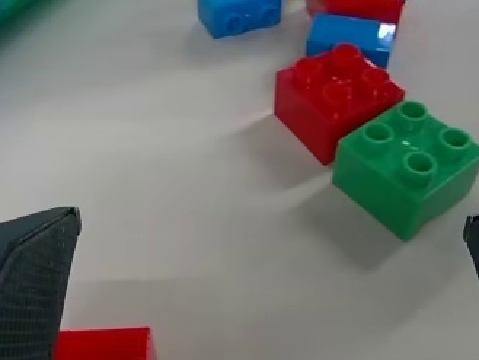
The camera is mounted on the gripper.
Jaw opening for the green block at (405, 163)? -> 3.7 centimetres.
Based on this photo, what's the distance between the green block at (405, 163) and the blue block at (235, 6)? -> 11.3 centimetres.
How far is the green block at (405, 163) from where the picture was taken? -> 16.4 centimetres.
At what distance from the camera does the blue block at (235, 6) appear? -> 23.8 centimetres.
